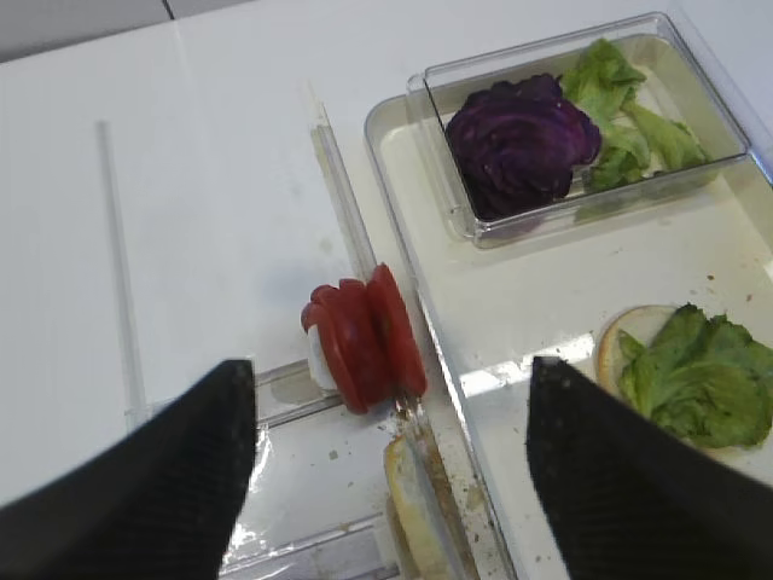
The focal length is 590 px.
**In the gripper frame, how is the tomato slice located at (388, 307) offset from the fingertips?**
0.1 cm to the right; 7.8 cm down; 20.4 cm forward

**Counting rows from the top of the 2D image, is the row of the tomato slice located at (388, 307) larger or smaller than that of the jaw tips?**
smaller

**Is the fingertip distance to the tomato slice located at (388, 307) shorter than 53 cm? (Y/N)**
Y

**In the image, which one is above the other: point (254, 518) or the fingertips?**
the fingertips

